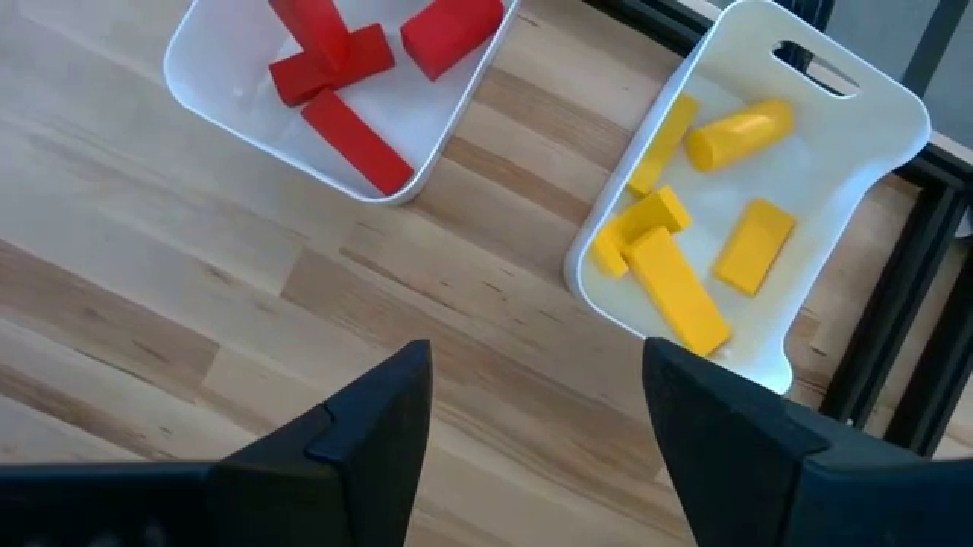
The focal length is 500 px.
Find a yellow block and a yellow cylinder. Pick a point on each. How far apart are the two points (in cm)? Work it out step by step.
Yellow block: at (751, 249), depth ≈ 34.6 cm
Yellow cylinder: at (741, 134), depth ≈ 32.7 cm
Offset in the image plane ≈ 7.8 cm
Depth offset = 34.6 - 32.7 = 1.9 cm
Total distance = √(offset in the image plane² + depth offset²) = √(7.8² + 1.9²) = 8.0 cm
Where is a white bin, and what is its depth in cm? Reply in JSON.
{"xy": [231, 38], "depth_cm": 27.9}
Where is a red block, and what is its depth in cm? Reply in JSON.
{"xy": [336, 122], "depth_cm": 31.5}
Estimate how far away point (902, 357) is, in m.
0.36
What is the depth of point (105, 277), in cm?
31.8
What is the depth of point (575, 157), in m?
0.34
